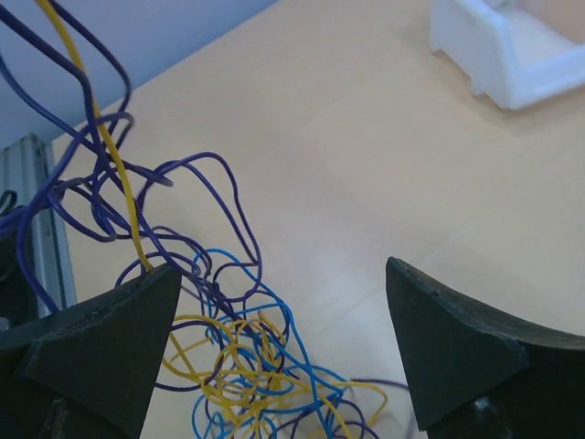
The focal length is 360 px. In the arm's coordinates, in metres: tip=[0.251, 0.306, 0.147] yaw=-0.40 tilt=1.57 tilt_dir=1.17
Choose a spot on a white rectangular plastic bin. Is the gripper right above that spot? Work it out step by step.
White rectangular plastic bin: at (468, 26)
Where the gripper would land: (339, 366)
Gap right in the image ≈ 0.152 m
Gap up in the image ≈ 0.251 m
Image right, in the arm's axes = (cos(yaw), sin(yaw)) = (cos(-0.40), sin(-0.40)) = (0.921, -0.389)
Image up, in the arm's axes = (-sin(yaw), cos(yaw)) = (0.389, 0.921)
Move = gap right × image right + gap up × image up = 0.152 × (0.921, -0.389) + 0.251 × (0.389, 0.921) = (0.238, 0.172) m
New position = tip + move = (0.251, 0.306) + (0.238, 0.172) = (0.489, 0.478) m
Distance to move = √(0.238² + 0.172²) = 0.294 m
Lined up (within 0.02 m)? 0.294 ≥ 0.02, so no
